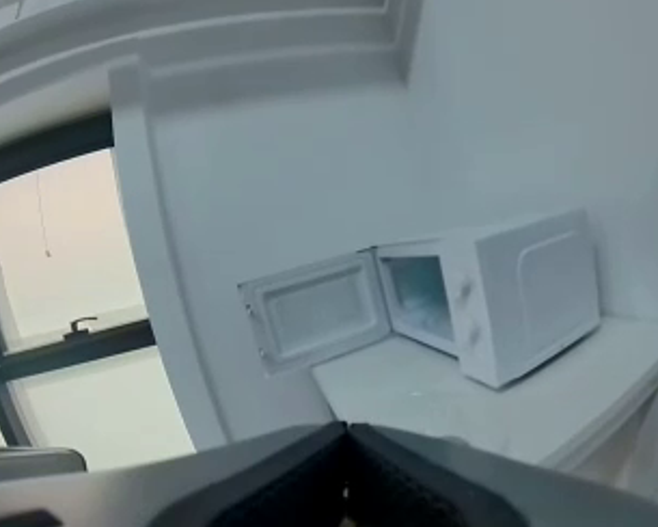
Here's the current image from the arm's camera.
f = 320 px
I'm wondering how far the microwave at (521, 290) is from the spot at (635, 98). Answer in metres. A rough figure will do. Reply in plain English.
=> Taking depth into account, the spot at (635, 98) and the microwave at (521, 290) are 0.42m apart.
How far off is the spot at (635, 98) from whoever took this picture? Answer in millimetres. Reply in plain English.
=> Relative to the camera, the spot at (635, 98) sits at a depth of 401mm.
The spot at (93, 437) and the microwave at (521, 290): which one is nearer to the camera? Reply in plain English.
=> Weighing the spot at (93, 437) against the microwave at (521, 290) for camera distance, the nearer is the microwave at (521, 290).
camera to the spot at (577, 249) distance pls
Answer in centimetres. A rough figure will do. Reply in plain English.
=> The range from the camera to the spot at (577, 249) is 49cm.
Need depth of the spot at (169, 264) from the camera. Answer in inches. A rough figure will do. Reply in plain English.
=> From the viewpoint of this photo, the spot at (169, 264) is 37in away.
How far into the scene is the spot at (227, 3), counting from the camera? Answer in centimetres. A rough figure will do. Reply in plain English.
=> Seen from the camera, the spot at (227, 3) lies at a depth of 100cm.
